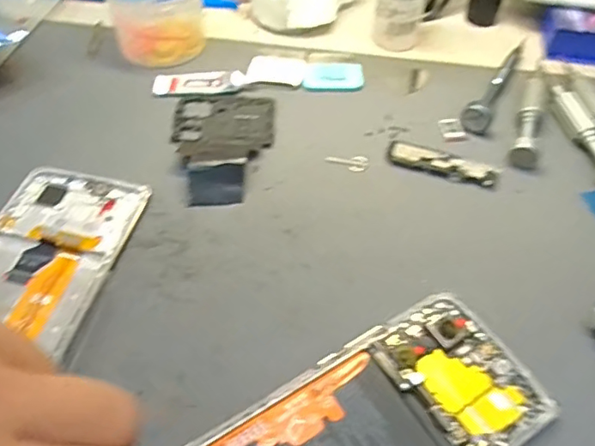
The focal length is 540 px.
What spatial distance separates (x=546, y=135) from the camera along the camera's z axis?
338 mm

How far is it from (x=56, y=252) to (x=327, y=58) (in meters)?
0.226

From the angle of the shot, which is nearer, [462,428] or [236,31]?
[462,428]

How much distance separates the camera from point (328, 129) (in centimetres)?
34.2

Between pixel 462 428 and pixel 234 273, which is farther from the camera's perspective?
pixel 234 273

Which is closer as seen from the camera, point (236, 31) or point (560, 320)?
point (560, 320)

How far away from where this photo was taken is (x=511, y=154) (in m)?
0.321

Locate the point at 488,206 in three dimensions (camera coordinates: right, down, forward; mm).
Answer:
(107, -9, 304)

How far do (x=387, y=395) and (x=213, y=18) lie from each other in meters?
0.325

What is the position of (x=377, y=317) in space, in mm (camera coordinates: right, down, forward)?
(38, 45, 255)

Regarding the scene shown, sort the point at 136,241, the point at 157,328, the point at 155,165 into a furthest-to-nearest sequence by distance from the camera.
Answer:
the point at 155,165 → the point at 136,241 → the point at 157,328

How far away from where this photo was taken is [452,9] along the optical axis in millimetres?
436

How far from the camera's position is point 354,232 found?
29.3cm

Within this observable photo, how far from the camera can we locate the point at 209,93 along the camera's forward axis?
36.0 centimetres

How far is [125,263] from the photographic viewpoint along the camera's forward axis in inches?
10.99

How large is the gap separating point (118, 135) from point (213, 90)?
0.068 metres

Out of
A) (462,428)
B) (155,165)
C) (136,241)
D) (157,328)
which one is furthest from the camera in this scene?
(155,165)

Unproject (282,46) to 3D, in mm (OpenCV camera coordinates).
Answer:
(-12, -134, 413)

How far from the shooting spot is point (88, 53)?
39.1 centimetres

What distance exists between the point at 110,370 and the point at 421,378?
135mm

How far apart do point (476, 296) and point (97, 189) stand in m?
0.209

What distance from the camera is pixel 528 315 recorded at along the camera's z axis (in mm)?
259

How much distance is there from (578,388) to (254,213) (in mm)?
177
